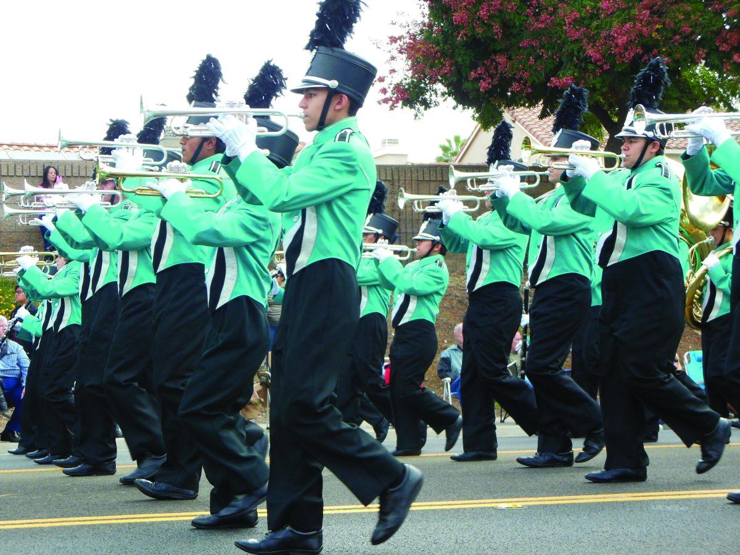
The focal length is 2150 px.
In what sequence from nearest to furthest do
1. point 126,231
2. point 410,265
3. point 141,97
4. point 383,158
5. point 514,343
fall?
point 141,97 < point 126,231 < point 410,265 < point 514,343 < point 383,158

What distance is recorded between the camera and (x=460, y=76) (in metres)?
39.0

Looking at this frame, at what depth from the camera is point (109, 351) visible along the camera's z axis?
45.4 feet

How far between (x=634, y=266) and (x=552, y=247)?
277cm

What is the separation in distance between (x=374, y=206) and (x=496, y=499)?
10.7 m

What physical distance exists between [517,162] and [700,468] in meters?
6.58

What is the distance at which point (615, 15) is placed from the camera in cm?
3565

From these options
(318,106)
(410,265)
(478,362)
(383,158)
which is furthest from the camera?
(383,158)

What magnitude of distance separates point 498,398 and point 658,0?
2000 cm

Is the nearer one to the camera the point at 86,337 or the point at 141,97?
the point at 141,97

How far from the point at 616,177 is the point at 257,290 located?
13.4ft

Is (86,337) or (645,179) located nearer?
(645,179)

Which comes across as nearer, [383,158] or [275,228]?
[275,228]

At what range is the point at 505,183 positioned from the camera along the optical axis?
15973 mm

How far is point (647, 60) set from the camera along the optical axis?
3634 centimetres

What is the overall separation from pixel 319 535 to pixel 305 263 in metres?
1.13

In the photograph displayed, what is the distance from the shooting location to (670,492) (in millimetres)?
12047

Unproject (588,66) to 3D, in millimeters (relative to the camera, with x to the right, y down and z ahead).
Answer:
(3703, -3578, 36428)

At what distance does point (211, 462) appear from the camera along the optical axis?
10273mm

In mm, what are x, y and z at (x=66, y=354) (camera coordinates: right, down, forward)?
(-2491, 636, 17673)

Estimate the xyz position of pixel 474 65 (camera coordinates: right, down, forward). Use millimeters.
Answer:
(1874, -3810, 38564)

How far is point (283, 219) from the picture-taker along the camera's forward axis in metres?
9.43

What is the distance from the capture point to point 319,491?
890cm
